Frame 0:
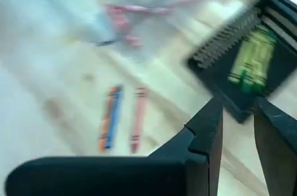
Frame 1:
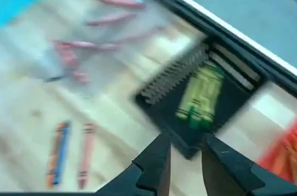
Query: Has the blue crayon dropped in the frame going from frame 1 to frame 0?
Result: No
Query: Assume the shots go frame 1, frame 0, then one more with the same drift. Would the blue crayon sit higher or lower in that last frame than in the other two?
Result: Higher
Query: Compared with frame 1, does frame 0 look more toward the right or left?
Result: Left
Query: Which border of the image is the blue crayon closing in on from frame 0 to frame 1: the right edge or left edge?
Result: Left edge
